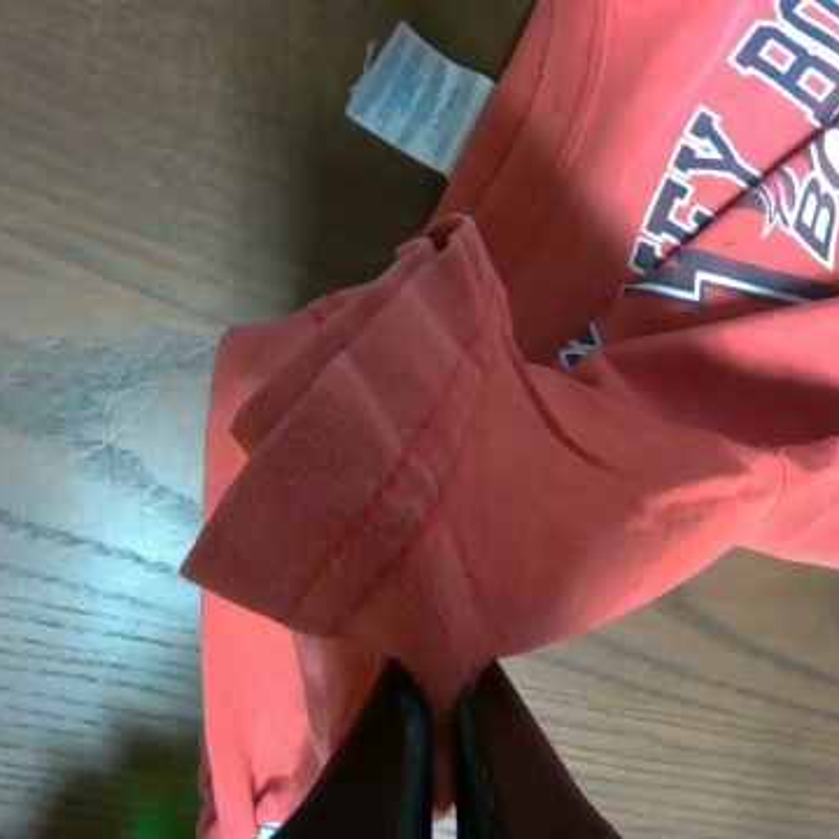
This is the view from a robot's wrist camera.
(1) distance camera the small white care label at pixel <420, 96>
A) 490 millimeters
B) 237 millimeters
Solution: B
(2) What width must the gripper clear to close on the small white care label at pixel <420, 96>?
A) 71 millimeters
B) 273 millimeters
C) 139 millimeters
D) 36 millimeters
Solution: D
